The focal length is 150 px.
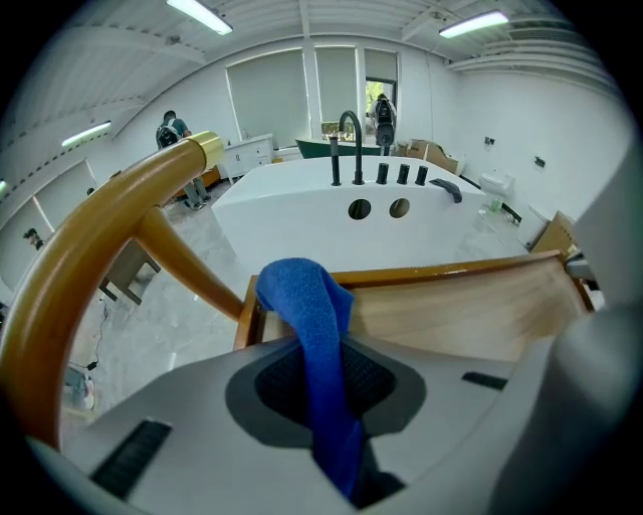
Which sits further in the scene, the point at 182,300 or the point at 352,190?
the point at 182,300

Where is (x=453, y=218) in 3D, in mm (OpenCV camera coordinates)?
(755, -230, 688)

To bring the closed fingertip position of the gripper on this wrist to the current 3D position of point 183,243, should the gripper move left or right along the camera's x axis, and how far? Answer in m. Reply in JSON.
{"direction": "left", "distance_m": 0.092}

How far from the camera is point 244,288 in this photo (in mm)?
963

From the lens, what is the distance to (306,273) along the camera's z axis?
10.5cm

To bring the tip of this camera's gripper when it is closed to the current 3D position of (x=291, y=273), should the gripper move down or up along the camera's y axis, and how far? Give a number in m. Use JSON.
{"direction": "up", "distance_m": 0.044}

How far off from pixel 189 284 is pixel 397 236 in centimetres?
87.0

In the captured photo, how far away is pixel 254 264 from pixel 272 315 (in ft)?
2.684

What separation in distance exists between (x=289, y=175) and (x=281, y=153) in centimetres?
282.8

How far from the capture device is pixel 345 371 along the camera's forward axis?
83mm

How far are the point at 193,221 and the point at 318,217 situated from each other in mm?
2175

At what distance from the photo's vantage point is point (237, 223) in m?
0.674

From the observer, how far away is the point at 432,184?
1.984ft

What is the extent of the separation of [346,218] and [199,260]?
26.10 inches

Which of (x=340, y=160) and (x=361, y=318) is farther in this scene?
(x=340, y=160)

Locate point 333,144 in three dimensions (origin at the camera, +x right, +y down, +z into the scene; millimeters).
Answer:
(46, -420, 479)

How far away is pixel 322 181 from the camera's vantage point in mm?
654

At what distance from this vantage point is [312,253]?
2.744 ft

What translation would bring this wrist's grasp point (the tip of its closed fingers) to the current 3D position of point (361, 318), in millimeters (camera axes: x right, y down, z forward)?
(27, -2, 16)

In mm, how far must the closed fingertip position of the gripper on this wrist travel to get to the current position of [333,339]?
22

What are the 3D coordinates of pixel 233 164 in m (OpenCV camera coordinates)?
(-1.691, -1.846, 2.449)

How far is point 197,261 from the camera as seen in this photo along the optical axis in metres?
0.085

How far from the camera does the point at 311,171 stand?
78.8 cm

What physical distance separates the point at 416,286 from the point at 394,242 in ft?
2.455

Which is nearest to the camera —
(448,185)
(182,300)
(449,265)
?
(449,265)

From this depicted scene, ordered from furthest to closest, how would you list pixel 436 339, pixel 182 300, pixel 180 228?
pixel 180 228
pixel 182 300
pixel 436 339

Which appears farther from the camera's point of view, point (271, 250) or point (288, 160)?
point (288, 160)
